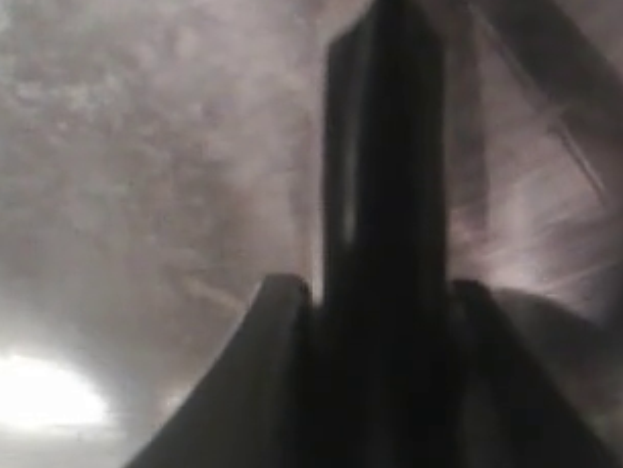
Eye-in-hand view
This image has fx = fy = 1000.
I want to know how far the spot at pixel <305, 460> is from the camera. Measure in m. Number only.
0.109

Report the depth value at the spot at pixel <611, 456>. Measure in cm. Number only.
8.6

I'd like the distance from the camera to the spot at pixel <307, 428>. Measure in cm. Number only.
11.3

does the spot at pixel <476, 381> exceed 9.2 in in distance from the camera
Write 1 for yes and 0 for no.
0

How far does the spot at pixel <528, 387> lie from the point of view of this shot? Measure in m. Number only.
0.096

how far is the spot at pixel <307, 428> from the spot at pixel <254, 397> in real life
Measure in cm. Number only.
1.5

